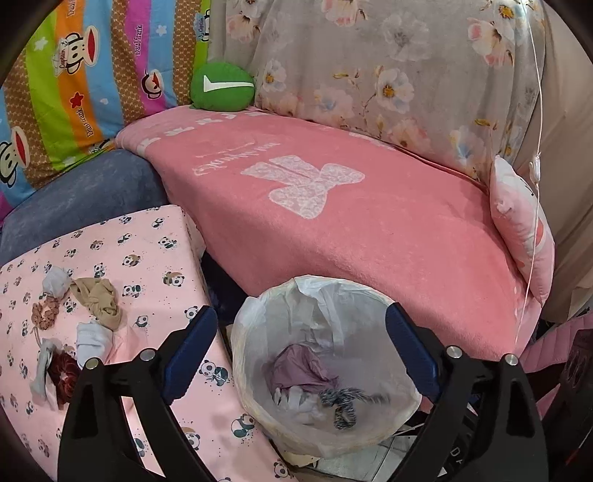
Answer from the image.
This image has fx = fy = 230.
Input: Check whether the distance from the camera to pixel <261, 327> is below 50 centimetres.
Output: yes
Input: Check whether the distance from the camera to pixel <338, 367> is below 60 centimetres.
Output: yes
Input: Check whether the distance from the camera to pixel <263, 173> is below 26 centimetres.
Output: no
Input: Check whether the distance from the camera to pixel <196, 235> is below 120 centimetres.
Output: yes
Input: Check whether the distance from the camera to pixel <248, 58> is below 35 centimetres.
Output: no
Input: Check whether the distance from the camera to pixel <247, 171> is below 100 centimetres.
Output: yes
